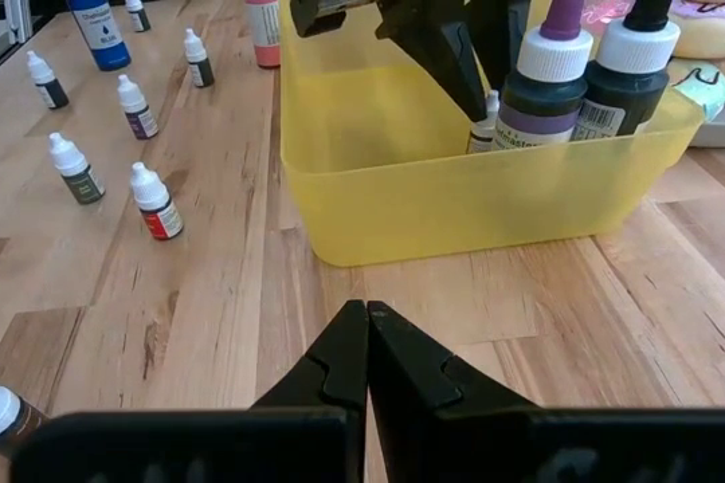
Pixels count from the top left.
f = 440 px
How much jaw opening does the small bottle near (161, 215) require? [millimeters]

To fit around the small bottle near (161, 215), the fingers should spread 18mm.

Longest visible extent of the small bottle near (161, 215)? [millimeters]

The longest side of the small bottle near (161, 215) is approximately 47mm.

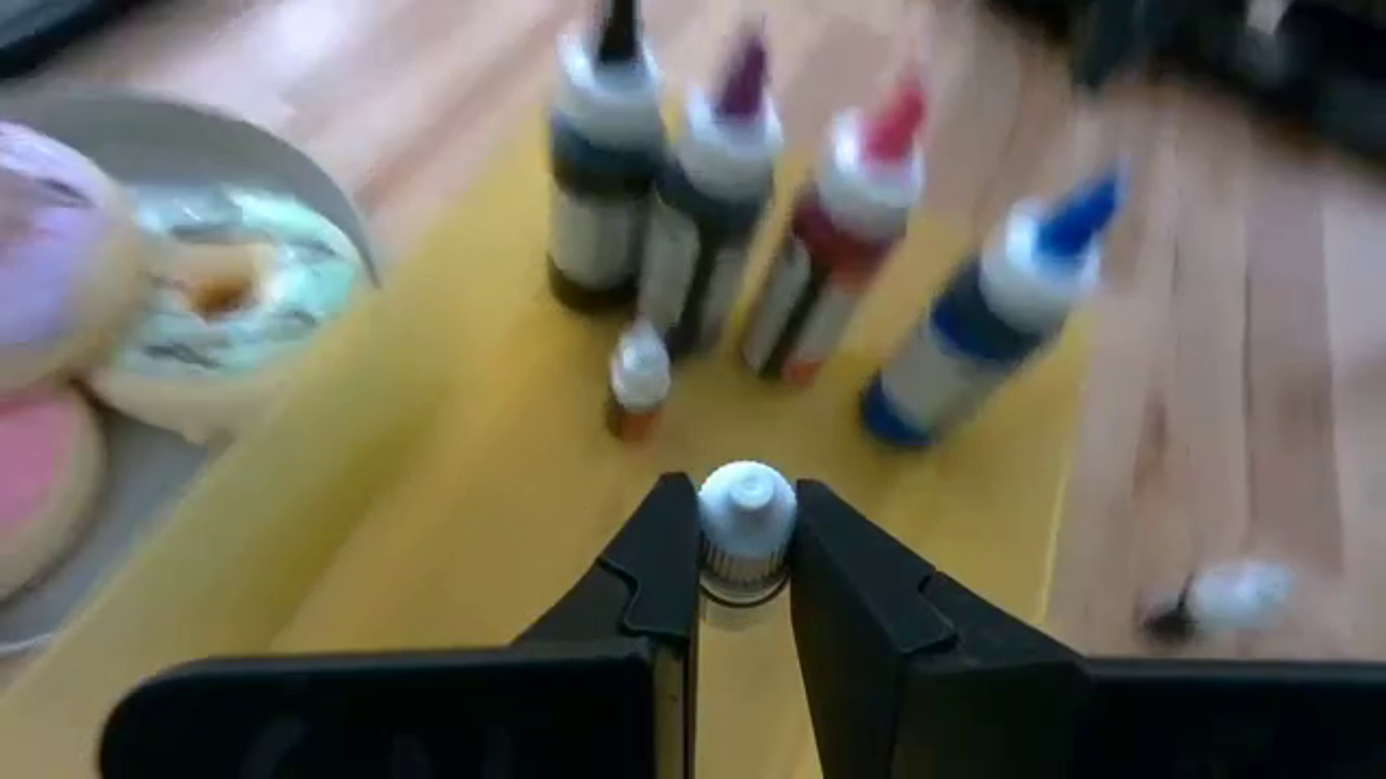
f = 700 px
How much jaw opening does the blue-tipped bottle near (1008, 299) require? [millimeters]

To fit around the blue-tipped bottle near (1008, 299), the fingers should spread 31mm.

